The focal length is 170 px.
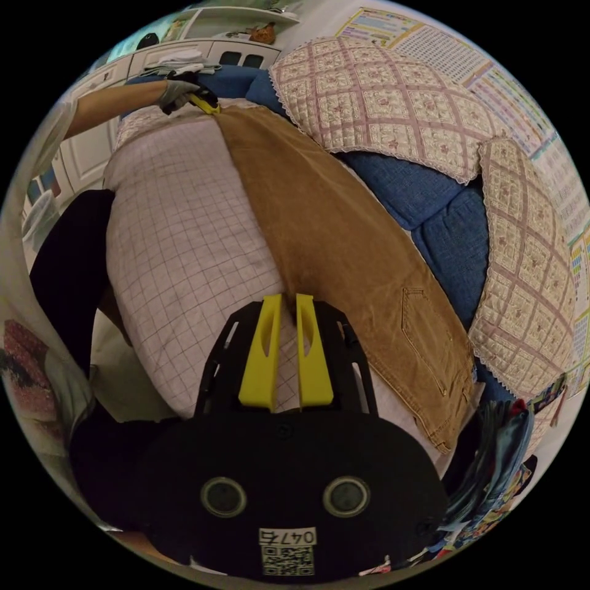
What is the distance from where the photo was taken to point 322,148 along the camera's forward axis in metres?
0.45

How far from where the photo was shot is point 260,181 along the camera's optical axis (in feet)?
0.92

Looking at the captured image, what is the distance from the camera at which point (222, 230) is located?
22.3 cm

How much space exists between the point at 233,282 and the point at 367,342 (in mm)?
209

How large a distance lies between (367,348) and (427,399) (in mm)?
198

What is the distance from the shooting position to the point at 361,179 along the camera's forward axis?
479mm

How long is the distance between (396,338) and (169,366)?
13.59 inches

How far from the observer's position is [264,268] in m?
0.23

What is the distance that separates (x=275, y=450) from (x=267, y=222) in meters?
0.27

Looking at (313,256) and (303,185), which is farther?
(303,185)

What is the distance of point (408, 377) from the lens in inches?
9.89

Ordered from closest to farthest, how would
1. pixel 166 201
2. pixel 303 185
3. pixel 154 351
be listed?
1. pixel 154 351
2. pixel 166 201
3. pixel 303 185

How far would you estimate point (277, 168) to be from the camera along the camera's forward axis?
311 mm

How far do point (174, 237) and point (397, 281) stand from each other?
412mm

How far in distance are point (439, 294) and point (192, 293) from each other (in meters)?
0.57

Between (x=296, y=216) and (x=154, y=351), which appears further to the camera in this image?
(x=296, y=216)

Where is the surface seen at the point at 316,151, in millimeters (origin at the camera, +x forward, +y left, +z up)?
(420, -59, 463)

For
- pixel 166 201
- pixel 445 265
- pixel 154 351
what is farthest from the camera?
pixel 445 265

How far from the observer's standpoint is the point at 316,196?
12.59 inches

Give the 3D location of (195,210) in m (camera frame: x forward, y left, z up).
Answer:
(0.217, 0.155, 0.137)

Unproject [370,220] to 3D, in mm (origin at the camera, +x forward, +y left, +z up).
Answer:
(371, -177, 193)

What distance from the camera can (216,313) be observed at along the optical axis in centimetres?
18.5
